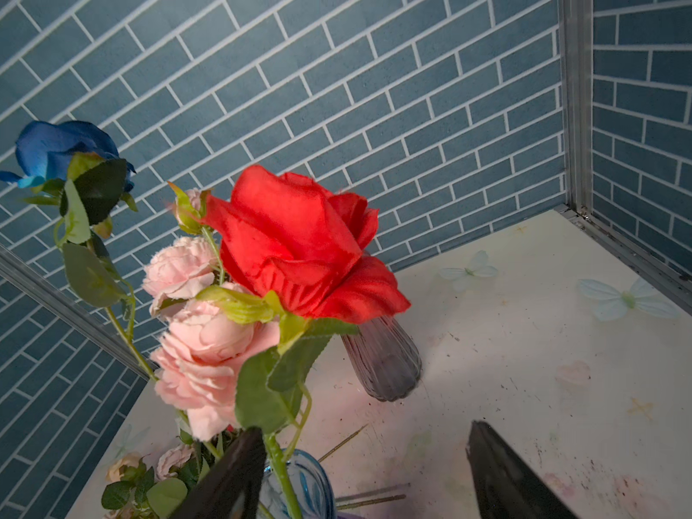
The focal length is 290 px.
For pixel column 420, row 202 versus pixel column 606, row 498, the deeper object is pixel column 420, row 202.
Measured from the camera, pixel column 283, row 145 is 58.1 cm away.
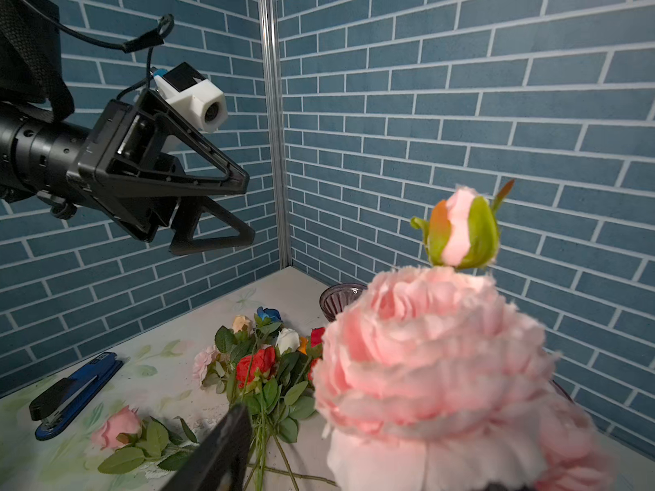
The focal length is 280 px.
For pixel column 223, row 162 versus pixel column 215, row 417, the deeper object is pixel column 215, row 417.
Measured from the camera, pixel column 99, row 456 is 43.8 cm away.
